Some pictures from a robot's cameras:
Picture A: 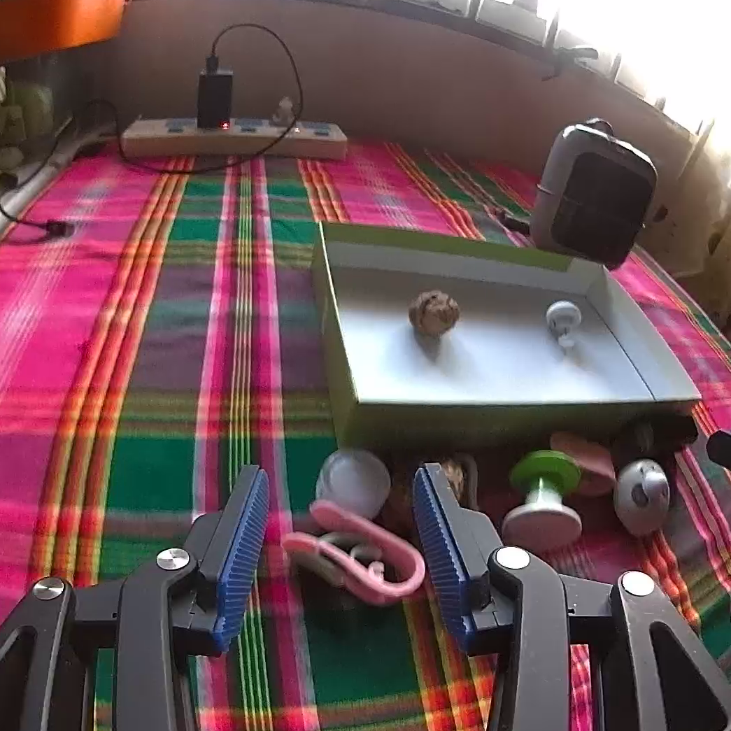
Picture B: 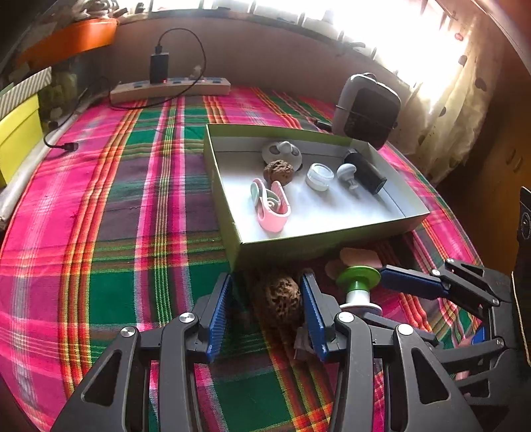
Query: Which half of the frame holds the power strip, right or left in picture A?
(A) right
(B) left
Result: B
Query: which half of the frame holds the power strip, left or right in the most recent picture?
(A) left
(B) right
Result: A
